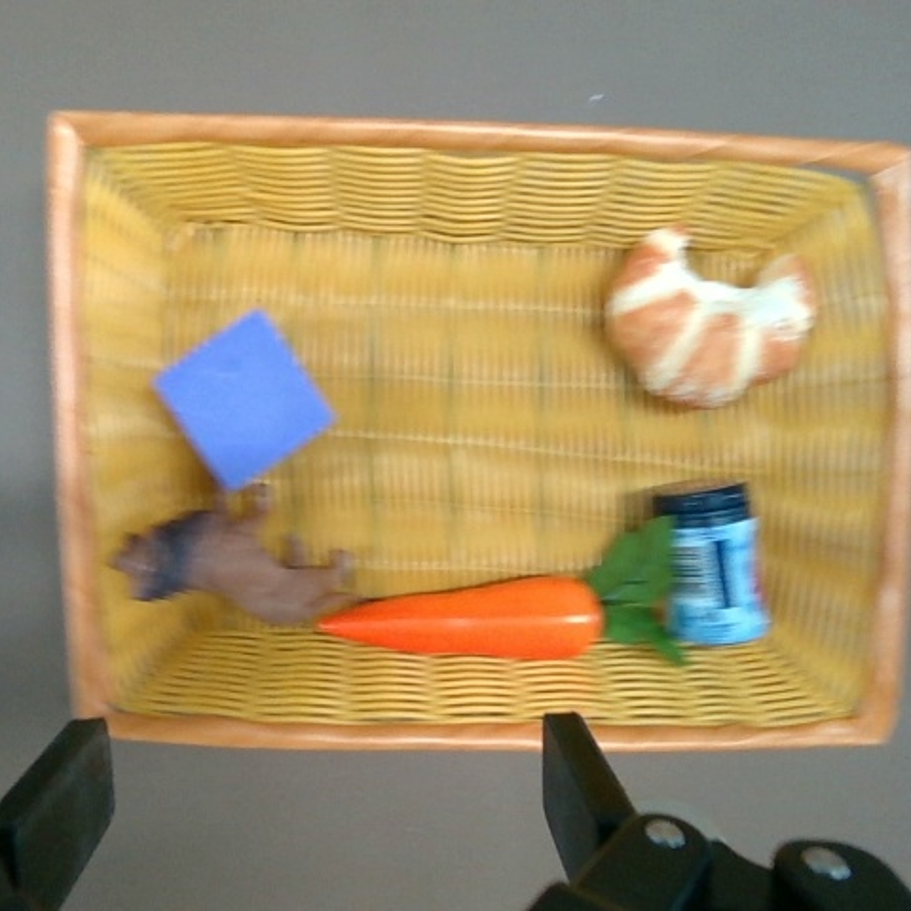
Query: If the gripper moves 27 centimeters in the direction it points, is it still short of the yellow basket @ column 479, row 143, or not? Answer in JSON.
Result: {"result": false}
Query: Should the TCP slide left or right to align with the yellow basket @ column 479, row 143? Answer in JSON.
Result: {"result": "right"}
